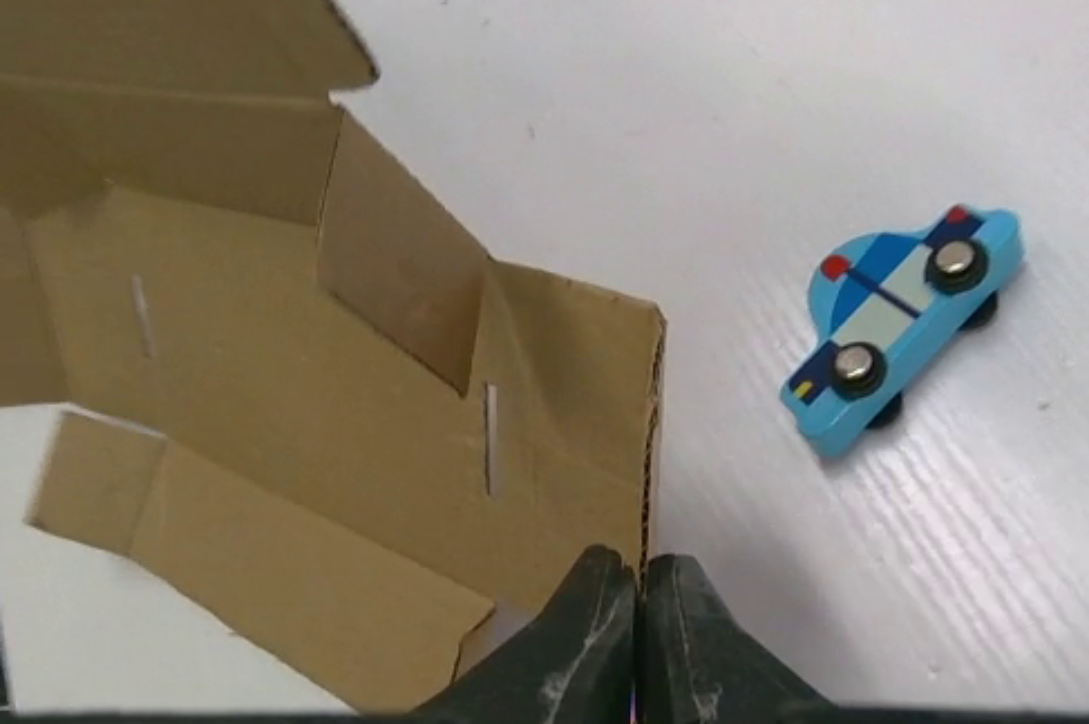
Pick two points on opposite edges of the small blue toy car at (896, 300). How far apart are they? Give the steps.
Actual size ≈ 7.4 cm
Edges: (791, 410), (980, 213)
Size in the image = √((980 - 791)² + (410 - 213)²) = 273 px
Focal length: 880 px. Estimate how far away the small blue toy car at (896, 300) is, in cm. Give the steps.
Distance = focal length · actual size / size in the image = 880 · 7.4 / 273 = 23.9 cm
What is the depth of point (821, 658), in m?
0.239
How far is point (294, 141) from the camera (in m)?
0.178
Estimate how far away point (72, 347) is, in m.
0.320
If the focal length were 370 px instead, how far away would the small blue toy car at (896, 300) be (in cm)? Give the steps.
Distance = focal length · actual size / size in the image = 370 · 7.4 / 273 = 10.0 cm
